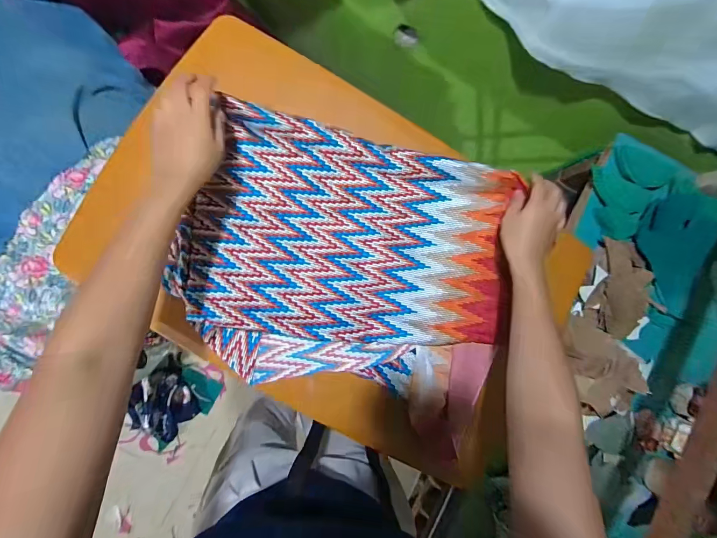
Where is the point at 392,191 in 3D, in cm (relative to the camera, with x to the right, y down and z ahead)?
(5.3, -12.0, 54.2)

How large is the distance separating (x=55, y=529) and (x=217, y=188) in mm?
411

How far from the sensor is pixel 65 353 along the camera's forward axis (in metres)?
0.267

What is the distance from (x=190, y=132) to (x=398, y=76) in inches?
30.15

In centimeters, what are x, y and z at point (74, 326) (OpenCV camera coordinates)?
(-22.9, 4.6, 28.1)

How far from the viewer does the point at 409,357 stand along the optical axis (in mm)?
551

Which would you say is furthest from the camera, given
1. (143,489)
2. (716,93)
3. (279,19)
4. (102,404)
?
(143,489)

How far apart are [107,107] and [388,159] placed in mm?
587

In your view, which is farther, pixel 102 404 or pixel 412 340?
pixel 412 340

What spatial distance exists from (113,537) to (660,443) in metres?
1.639

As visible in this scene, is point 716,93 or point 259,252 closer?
point 259,252

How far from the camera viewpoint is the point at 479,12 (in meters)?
0.735

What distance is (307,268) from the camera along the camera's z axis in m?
0.536

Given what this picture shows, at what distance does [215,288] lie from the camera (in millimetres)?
501

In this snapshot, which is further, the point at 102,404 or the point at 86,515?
the point at 102,404

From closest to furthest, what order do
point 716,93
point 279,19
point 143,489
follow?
point 716,93
point 279,19
point 143,489

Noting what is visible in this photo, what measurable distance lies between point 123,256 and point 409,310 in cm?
38.7

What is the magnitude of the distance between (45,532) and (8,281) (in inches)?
21.81

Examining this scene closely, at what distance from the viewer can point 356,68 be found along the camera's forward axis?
102.2 cm

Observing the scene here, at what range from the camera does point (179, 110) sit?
1.252 feet

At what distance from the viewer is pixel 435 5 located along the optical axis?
2.540ft

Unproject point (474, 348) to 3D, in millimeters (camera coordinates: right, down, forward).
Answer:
(190, 131, 575)

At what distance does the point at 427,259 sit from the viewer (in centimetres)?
56.9
